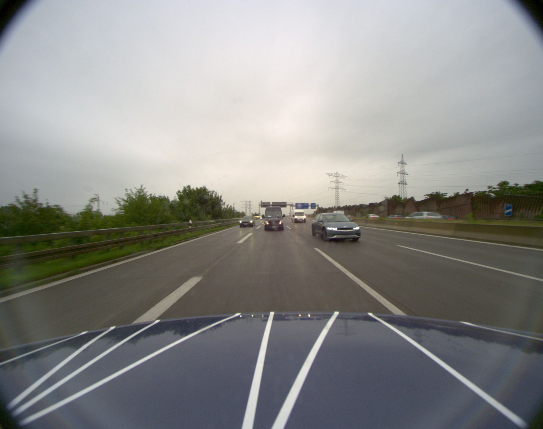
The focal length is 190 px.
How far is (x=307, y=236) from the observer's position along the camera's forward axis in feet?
46.3

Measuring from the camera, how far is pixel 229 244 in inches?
445

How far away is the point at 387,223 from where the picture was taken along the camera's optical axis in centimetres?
1766

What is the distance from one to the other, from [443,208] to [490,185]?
11.9 meters

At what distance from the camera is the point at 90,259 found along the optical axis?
707 cm

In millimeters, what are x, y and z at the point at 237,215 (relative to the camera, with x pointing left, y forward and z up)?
(11018, 60228, 373)

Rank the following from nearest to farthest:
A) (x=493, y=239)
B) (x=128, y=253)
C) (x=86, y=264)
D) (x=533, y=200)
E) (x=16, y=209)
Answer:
1. (x=86, y=264)
2. (x=128, y=253)
3. (x=493, y=239)
4. (x=16, y=209)
5. (x=533, y=200)

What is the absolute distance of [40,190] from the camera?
13.8m

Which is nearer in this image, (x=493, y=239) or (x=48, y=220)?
(x=493, y=239)

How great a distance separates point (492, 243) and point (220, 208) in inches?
1386

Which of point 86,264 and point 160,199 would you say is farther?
point 160,199

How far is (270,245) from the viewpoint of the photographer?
1053cm

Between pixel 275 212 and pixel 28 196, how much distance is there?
67.7 feet

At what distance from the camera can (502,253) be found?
7.02m

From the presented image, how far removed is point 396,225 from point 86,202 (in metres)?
20.9

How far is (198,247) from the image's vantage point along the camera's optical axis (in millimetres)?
10449

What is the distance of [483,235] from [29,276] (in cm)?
1752

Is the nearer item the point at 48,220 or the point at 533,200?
the point at 48,220

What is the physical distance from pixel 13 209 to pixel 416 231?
28.1m

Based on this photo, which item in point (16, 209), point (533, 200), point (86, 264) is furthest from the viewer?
point (533, 200)

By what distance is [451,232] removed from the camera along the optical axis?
1123 cm

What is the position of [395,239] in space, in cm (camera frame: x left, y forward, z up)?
(-734, 1136, -137)

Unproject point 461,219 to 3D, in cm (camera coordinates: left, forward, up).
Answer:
(-1608, 1623, -20)
